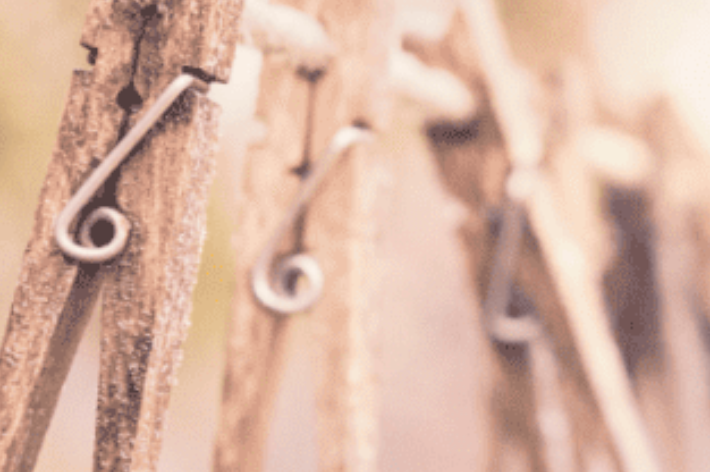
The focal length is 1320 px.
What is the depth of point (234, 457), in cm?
15.6
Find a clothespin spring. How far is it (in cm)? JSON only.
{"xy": [300, 268], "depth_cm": 16.2}
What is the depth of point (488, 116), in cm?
19.7
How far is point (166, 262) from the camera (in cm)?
12.2
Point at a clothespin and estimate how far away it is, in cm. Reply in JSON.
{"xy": [121, 228], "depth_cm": 12.3}
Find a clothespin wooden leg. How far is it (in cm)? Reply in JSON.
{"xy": [164, 216], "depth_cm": 12.3}
